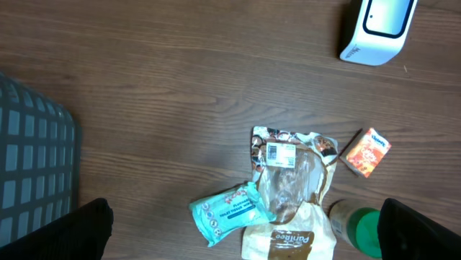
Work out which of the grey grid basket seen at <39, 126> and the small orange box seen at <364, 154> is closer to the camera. the grey grid basket
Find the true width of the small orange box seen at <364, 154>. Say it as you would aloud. seventy-seven millimetres
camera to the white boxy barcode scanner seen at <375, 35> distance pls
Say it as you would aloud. three hundred eighty-eight millimetres
